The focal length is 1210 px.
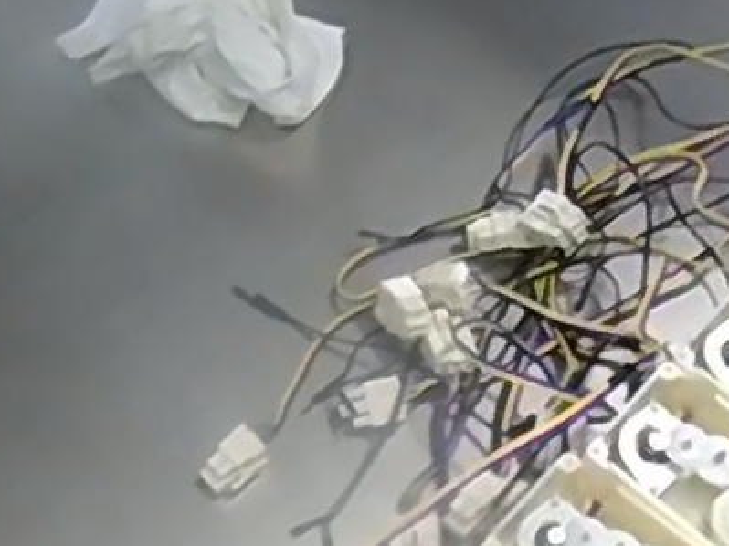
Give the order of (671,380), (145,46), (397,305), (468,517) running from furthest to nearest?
1. (145,46)
2. (397,305)
3. (468,517)
4. (671,380)

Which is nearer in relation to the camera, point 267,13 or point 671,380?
point 671,380

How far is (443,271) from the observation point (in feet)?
2.10

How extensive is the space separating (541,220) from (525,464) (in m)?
0.13

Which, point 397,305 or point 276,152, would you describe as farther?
point 276,152

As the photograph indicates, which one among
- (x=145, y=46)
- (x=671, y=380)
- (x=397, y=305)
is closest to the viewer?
(x=671, y=380)

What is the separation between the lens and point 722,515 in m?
0.44

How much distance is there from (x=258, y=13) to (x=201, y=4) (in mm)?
38

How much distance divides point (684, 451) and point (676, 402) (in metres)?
0.03

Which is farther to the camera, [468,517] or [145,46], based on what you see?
[145,46]

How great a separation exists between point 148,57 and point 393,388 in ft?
0.85

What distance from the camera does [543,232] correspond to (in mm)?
647

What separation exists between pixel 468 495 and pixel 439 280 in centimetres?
12.1

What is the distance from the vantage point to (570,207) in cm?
64.2

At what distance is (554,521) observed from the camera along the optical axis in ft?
1.40

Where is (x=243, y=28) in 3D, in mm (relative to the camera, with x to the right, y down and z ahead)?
(-72, -146, 725)

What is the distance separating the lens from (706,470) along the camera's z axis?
0.44 metres

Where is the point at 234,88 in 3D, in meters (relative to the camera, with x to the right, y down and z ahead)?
(-0.078, -0.110, 0.724)

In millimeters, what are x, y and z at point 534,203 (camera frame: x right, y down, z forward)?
(89, -36, 651)

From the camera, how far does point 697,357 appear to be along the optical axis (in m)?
0.46

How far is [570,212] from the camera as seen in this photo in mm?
643

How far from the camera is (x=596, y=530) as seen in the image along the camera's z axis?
0.42 metres

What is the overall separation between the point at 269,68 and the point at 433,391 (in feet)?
0.71
